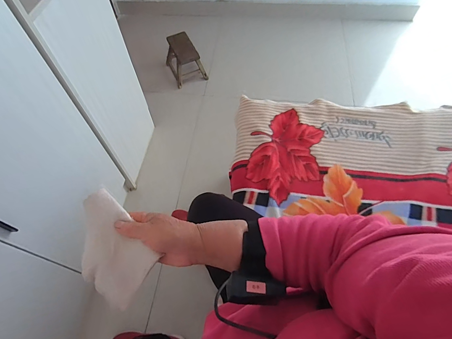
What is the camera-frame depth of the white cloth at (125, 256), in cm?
40.0
